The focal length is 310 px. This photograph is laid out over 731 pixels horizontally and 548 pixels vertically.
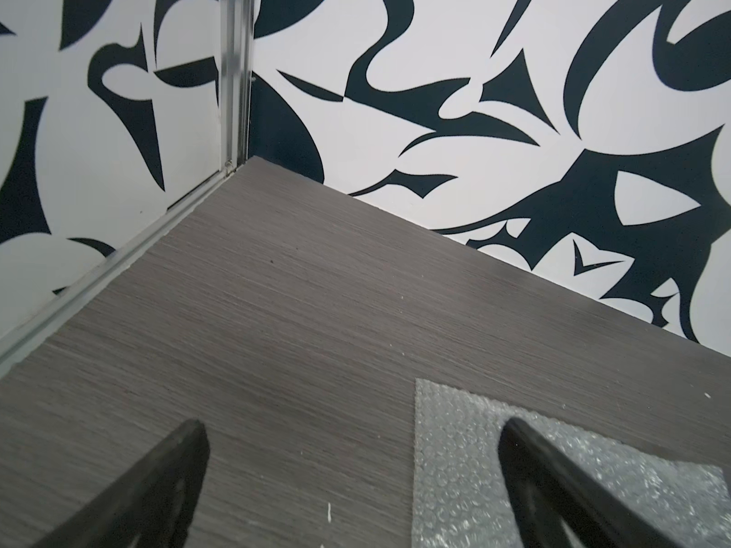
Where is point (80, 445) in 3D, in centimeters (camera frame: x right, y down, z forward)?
(-18.9, 10.6, 19.0)

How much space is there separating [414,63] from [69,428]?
0.492 m

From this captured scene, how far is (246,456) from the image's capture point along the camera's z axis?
0.720 feet

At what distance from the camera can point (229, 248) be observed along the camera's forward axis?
34.4cm

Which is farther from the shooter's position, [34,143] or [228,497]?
[34,143]

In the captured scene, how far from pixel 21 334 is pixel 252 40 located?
0.424 metres

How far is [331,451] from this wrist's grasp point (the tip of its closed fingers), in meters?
0.169

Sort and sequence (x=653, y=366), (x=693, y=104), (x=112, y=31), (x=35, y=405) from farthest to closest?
(x=653, y=366) → (x=693, y=104) → (x=112, y=31) → (x=35, y=405)

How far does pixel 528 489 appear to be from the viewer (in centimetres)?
8.8

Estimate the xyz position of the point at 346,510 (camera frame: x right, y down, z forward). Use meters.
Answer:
(-0.014, 0.157, 0.221)

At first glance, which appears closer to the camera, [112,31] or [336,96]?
[112,31]

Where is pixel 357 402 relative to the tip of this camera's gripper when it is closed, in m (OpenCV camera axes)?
(-0.001, 0.059, 0.181)

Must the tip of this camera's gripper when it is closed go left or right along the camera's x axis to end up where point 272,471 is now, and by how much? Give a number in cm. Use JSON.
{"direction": "left", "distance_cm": 6.1}

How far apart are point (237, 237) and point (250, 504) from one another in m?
0.257

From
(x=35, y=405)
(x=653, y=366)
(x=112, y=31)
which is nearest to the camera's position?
(x=35, y=405)

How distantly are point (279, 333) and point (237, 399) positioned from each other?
0.225 feet

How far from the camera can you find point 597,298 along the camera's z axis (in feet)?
1.866

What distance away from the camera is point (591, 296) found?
0.567 metres

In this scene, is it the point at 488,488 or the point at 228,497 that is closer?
the point at 228,497

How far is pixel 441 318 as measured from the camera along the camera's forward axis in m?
0.388

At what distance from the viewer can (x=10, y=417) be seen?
18.7 cm

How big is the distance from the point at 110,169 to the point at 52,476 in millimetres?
271

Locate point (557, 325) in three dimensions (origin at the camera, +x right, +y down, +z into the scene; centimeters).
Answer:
(26.6, 6.7, 45.3)

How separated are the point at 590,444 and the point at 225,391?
335 millimetres

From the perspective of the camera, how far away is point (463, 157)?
0.467 m

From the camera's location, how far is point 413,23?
380mm

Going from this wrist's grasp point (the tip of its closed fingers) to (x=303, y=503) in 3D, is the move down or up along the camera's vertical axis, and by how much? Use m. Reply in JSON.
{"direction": "down", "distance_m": 0.101}
